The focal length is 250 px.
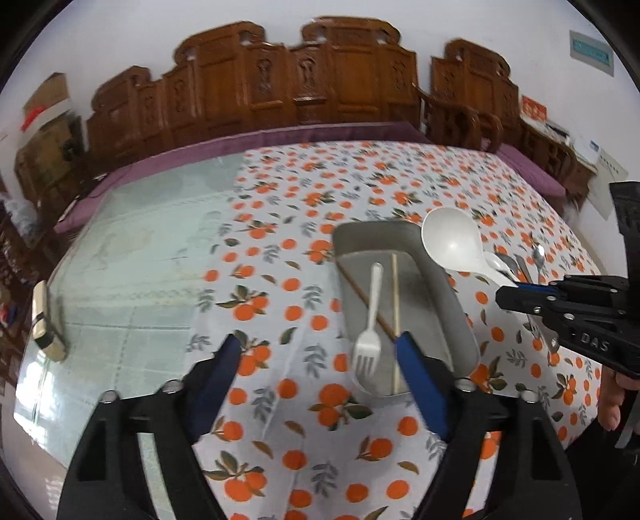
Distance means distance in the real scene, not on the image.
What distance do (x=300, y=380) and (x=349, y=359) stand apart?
0.178ft

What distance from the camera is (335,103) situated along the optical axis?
1.048m

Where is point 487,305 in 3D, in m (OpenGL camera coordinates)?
(0.228, -0.044, -0.276)

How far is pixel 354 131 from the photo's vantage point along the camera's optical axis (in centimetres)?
100.4

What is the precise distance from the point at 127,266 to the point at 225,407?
333 mm

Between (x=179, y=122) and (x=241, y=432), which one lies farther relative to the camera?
(x=179, y=122)

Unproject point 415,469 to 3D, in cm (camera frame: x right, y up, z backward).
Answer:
(9.0, -18.5, -16.2)

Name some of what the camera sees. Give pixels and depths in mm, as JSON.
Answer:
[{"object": "white plastic fork", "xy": [370, 320], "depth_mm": 264}]

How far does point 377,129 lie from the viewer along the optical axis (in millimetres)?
1017

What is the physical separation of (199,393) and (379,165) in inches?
22.45

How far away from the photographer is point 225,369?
9.0cm

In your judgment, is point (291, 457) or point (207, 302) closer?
point (291, 457)

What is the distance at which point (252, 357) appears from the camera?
248 millimetres

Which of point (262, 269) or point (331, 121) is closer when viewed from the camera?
point (262, 269)

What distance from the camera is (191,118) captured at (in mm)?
1017

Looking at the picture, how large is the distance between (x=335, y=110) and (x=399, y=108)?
35.0 cm

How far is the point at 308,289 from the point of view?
0.306 meters

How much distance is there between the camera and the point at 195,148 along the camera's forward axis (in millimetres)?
1022
